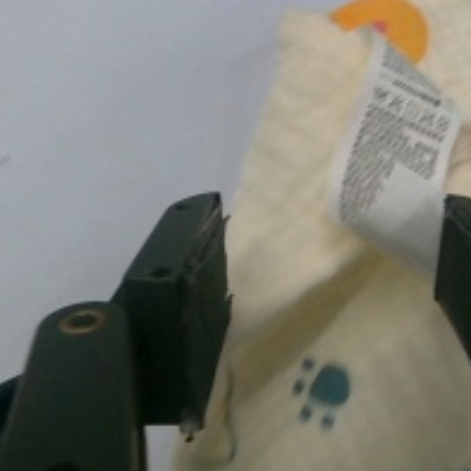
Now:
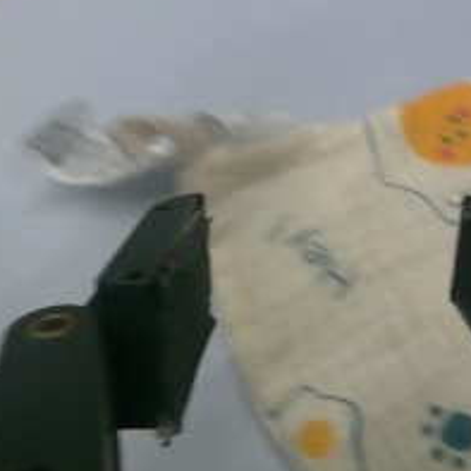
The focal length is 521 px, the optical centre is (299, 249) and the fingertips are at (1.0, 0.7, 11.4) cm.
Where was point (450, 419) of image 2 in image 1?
[320, 373]
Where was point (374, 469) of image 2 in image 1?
[242, 437]
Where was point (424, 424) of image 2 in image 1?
[297, 382]
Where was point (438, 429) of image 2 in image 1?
[309, 386]
